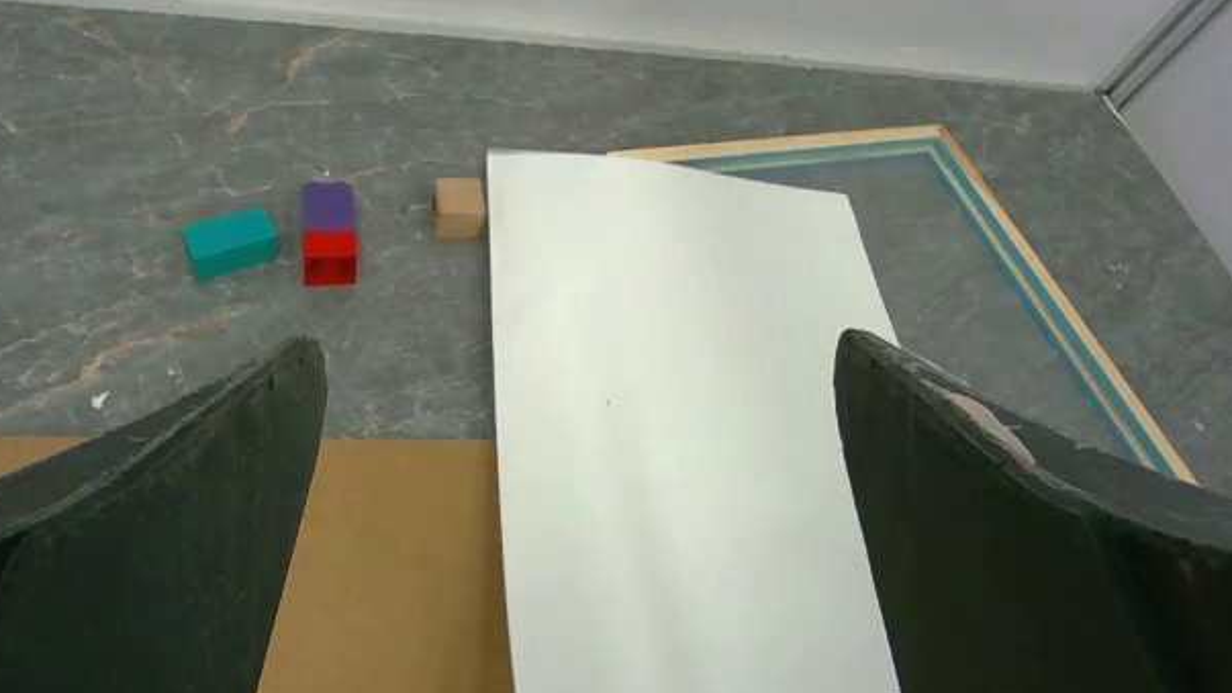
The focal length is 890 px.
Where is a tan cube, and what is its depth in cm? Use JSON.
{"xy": [456, 191], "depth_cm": 58.9}
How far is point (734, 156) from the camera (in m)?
0.710
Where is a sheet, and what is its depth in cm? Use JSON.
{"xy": [679, 274], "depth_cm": 63.1}
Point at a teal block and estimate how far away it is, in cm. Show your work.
Position in the image: (233, 242)
Edge pixels: (188, 255), (274, 230)
Size in the image = √((274 − 188)² + (255 − 230)²) = 90 px
Real size ≈ 5.1 cm
Depth = focal length × real size ÷ size in the image = 890 × 5.1 ÷ 90 = 50.4 cm
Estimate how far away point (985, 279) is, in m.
0.711
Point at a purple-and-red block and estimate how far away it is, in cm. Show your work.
Position in the image: (329, 201)
Edge pixels: (329, 182), (329, 285)
Size in the image = 285 − 182 = 103 px
Real size ≈ 6.5 cm
Depth = focal length × real size ÷ size in the image = 890 × 6.5 ÷ 103 = 56.2 cm
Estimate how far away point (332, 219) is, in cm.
54.7
